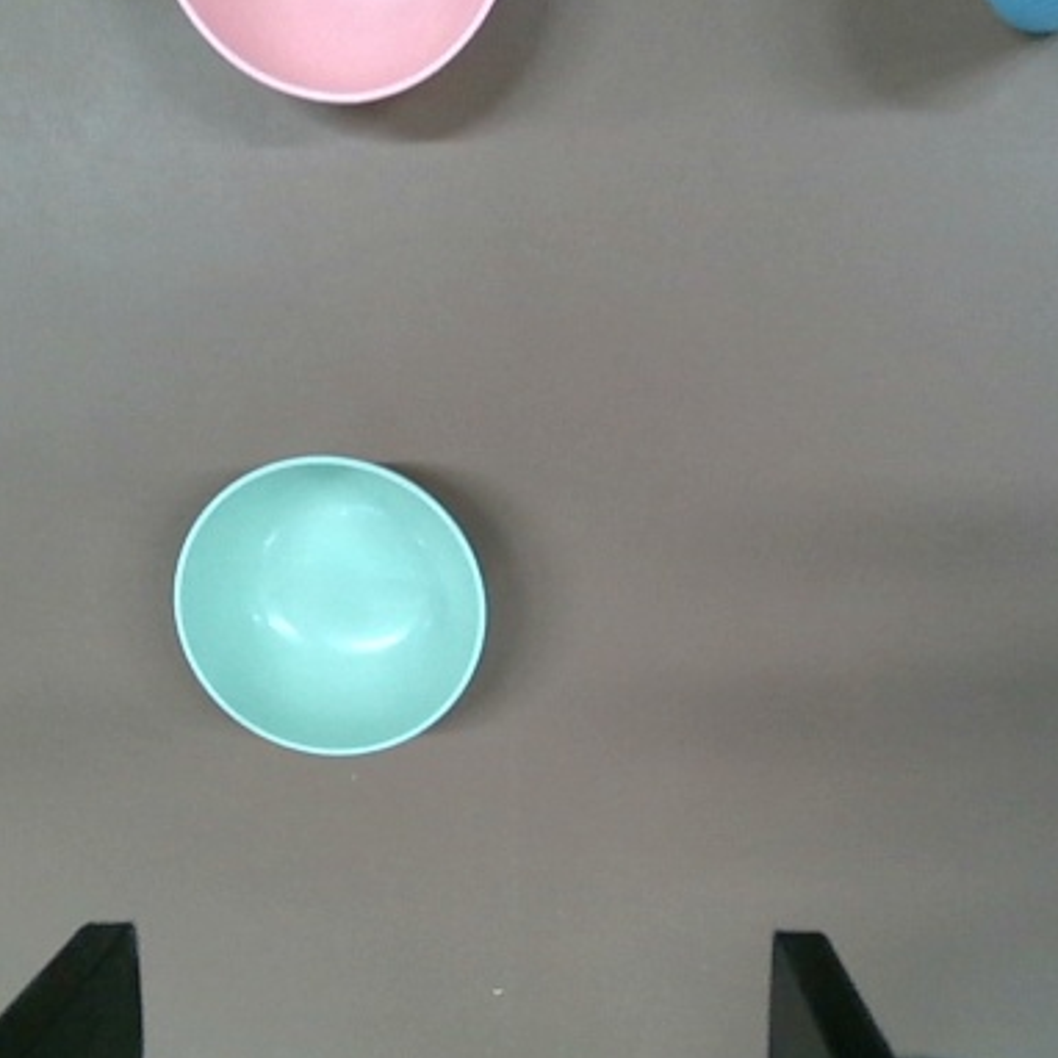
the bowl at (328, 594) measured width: 137 millimeters.
